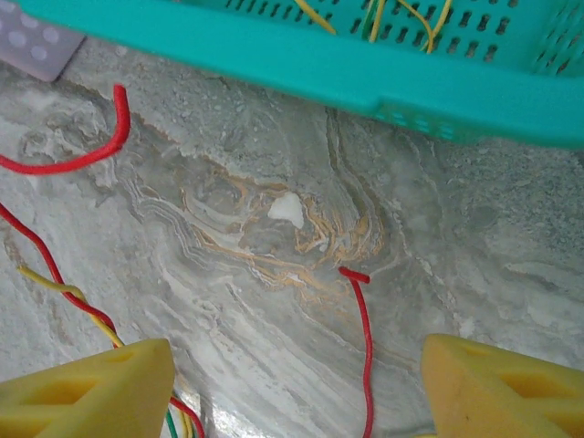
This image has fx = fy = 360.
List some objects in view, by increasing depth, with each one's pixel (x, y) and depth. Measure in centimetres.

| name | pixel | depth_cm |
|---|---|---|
| teal plastic basket | [509, 68] | 16.4 |
| red wire | [354, 277] | 17.9 |
| yellow wire | [376, 26] | 18.9 |
| green wire | [367, 25] | 19.4 |
| light purple plastic object | [41, 49] | 24.6 |

